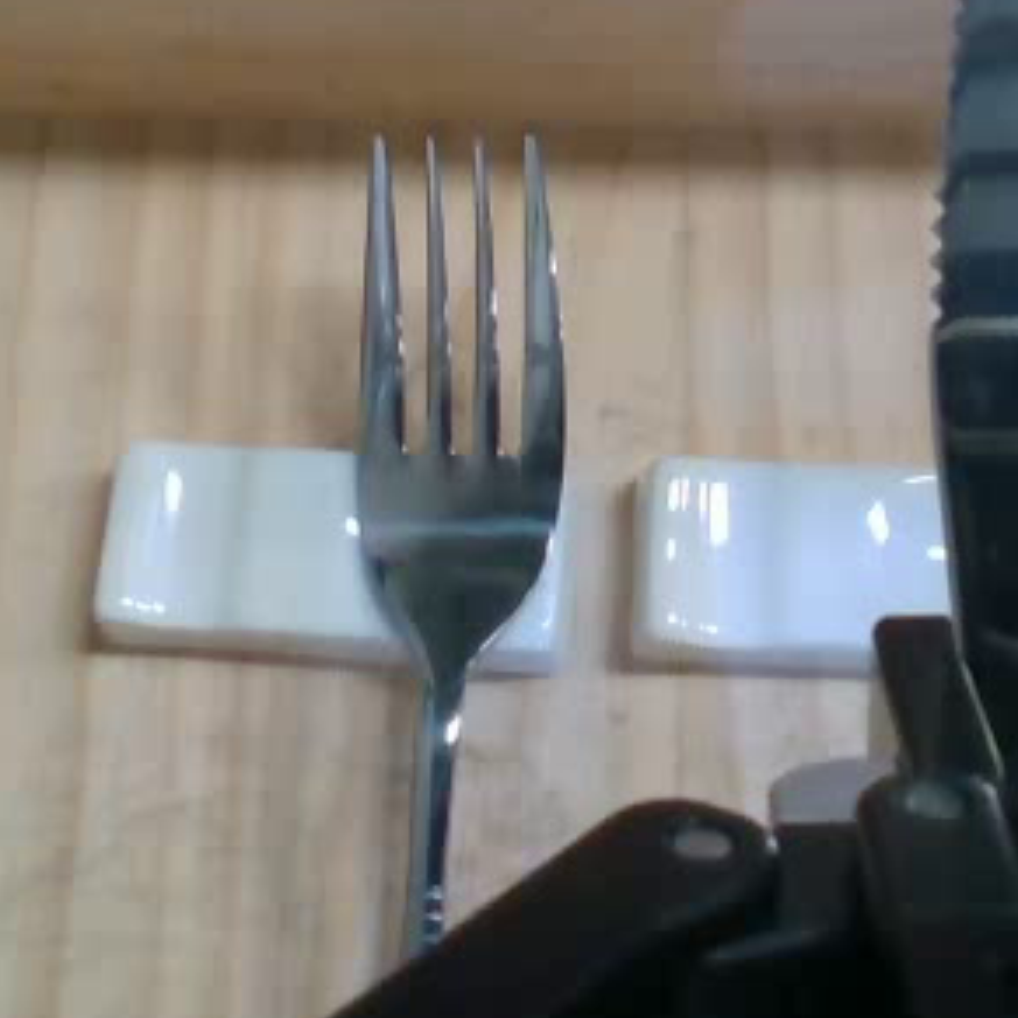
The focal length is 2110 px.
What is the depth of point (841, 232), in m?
0.367
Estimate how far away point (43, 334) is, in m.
0.358
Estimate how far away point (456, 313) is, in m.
0.346
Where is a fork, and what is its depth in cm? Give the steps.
Position in the image: (460, 529)
Edges: (362, 545), (547, 545)
Size in the image = 547 - 362 = 185 px
Actual size ≈ 2.9 cm
Distance = focal length · actual size / size in the image = 2110 · 2.9 / 185 = 33.1 cm
